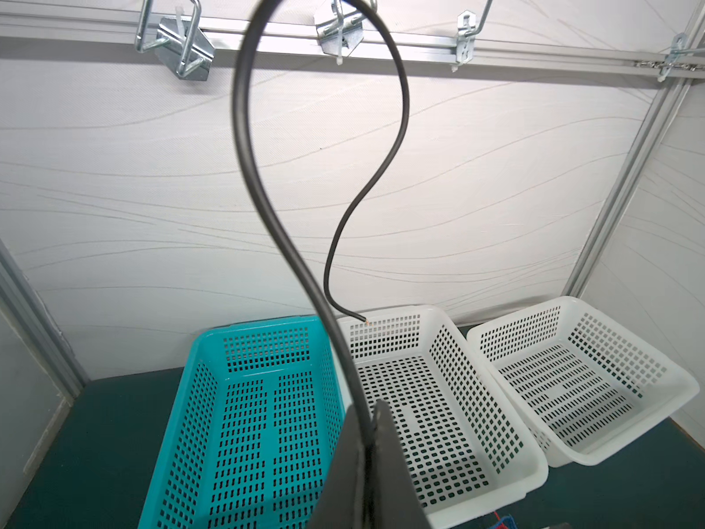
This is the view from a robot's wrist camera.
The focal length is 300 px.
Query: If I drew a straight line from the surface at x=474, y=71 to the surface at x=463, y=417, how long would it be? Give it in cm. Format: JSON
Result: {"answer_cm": 57.1}
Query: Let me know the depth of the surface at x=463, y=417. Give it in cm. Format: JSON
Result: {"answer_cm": 56.4}
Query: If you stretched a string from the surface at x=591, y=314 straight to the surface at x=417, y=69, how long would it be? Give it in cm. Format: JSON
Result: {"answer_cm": 63.7}
